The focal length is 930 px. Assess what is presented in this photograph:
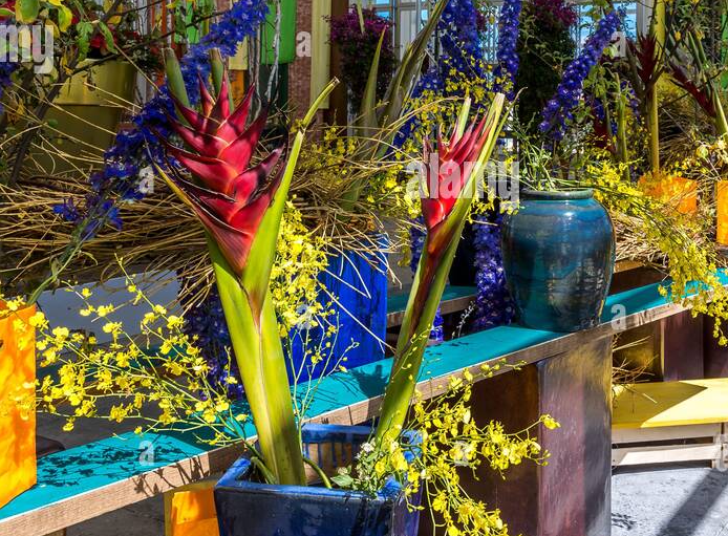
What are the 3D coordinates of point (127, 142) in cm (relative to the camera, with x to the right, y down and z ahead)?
(-35, -19, 144)

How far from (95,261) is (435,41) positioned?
1390 millimetres

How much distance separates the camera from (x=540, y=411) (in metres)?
2.07

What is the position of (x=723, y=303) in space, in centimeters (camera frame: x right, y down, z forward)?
(98, 10, 246)

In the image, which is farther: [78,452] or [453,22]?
[453,22]

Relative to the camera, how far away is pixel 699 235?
2.68 metres

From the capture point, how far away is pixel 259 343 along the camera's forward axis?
1.21 m

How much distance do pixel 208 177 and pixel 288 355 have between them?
0.57m

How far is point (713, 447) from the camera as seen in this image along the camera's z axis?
296cm

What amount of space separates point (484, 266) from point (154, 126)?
104cm

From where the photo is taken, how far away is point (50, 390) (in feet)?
4.14

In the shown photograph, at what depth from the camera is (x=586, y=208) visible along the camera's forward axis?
2010 mm

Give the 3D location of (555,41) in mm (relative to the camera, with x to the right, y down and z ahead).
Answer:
(1319, -1561, 6243)

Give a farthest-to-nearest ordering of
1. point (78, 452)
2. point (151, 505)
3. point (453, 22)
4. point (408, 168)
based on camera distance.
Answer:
point (151, 505), point (453, 22), point (408, 168), point (78, 452)

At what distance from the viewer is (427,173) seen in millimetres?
1381

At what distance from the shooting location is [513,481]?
214 centimetres

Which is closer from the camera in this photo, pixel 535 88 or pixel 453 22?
pixel 453 22

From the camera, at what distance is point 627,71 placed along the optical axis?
3.11 m

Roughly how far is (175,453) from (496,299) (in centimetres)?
106

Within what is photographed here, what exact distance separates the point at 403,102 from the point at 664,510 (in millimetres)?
1500

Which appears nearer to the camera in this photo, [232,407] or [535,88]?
[232,407]

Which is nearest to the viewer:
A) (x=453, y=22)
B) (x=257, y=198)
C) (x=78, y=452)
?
(x=257, y=198)

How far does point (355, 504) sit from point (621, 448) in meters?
2.02
